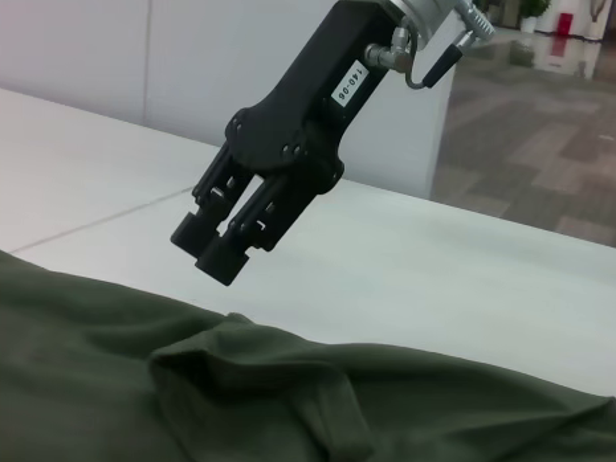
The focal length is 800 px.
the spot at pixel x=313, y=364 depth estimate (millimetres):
425
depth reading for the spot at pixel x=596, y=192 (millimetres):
4186
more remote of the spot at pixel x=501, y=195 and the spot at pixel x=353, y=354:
spot at pixel x=501, y=195
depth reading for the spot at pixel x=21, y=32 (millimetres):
1116
